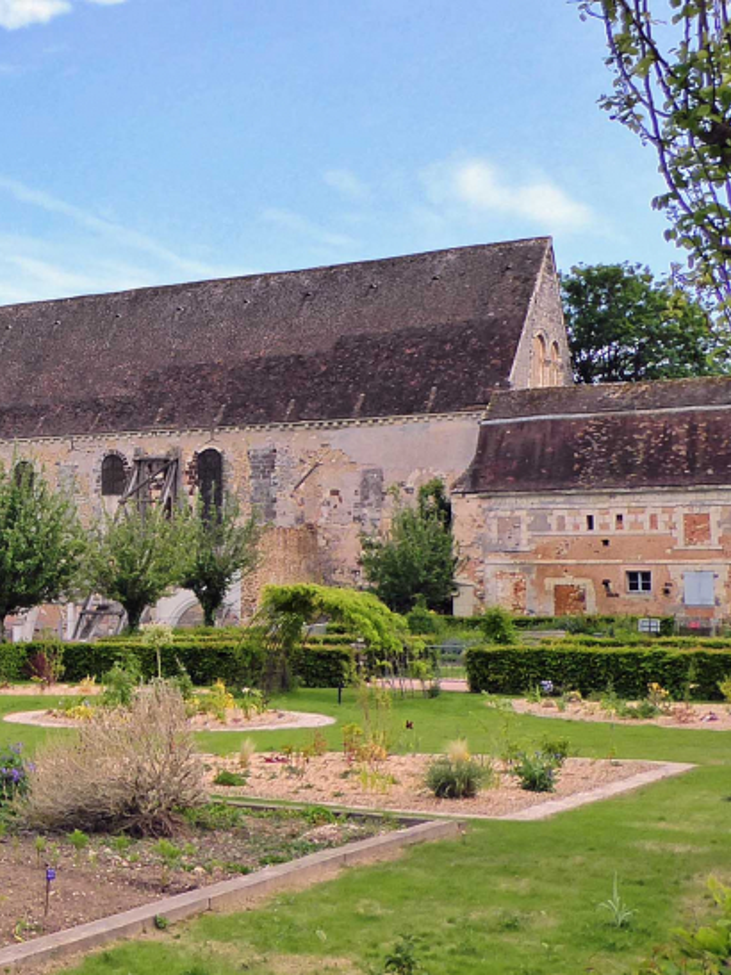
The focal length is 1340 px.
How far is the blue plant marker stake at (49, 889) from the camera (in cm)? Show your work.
Edges: (50, 865), (48, 917)
True size ≈ 26.9 cm
Size in the image = √((50 - 48)² + (917 - 865)²) = 52 px
Depth = focal length × true size / size in the image = 1340 × 26.9 / 52 = 693.2 cm
